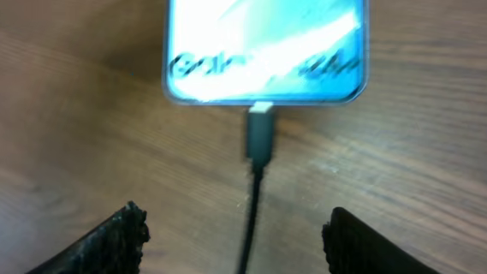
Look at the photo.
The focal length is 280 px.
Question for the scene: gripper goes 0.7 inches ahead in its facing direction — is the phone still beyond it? yes
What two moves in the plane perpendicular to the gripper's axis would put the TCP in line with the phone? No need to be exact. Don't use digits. right: zero inches and up: two inches
